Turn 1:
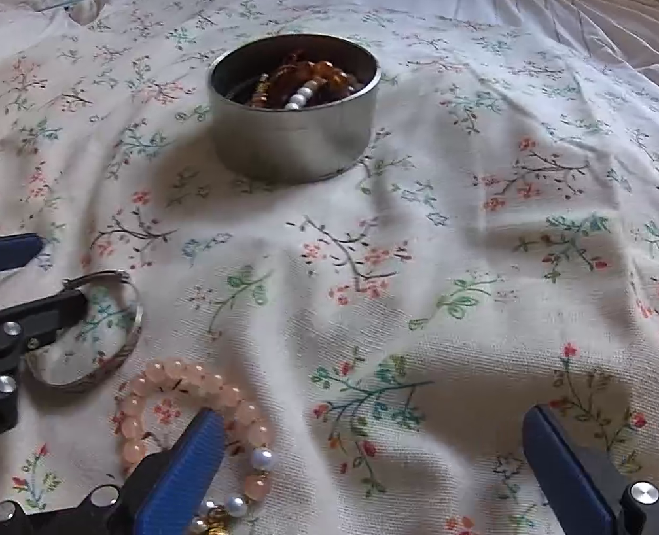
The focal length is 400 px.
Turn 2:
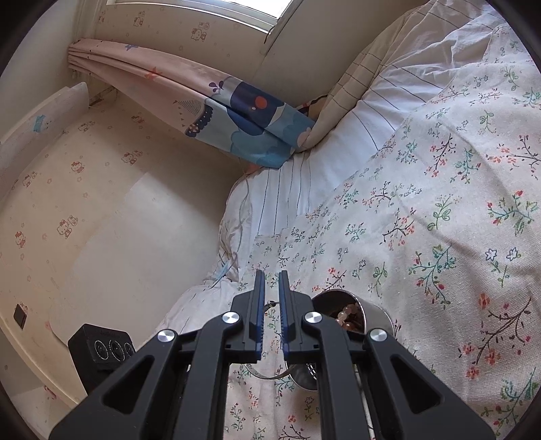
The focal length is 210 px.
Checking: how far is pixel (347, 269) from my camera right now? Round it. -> 24 centimetres
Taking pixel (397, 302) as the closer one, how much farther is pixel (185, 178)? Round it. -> 87 centimetres
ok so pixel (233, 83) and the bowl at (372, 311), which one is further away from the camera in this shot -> pixel (233, 83)
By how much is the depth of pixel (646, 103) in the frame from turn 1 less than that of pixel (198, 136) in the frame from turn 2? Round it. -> 57 centimetres
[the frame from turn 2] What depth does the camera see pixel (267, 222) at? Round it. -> 65 centimetres
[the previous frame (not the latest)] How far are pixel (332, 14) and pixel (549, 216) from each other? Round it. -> 38 centimetres
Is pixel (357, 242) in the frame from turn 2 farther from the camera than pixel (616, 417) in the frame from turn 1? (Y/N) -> Y
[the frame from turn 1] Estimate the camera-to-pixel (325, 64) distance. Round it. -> 22 centimetres
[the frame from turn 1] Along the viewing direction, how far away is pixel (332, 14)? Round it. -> 41 centimetres
